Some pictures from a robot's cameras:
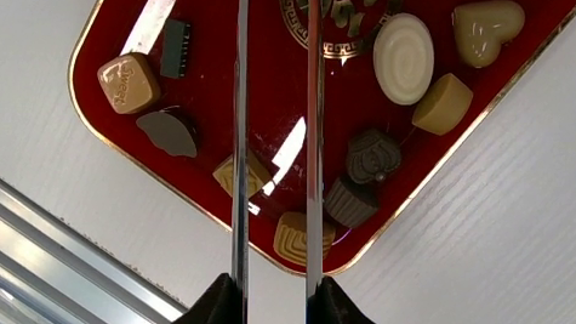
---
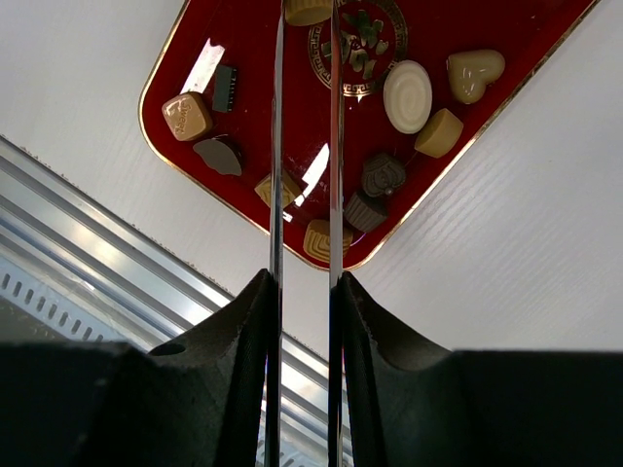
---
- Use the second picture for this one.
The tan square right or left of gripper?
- Left
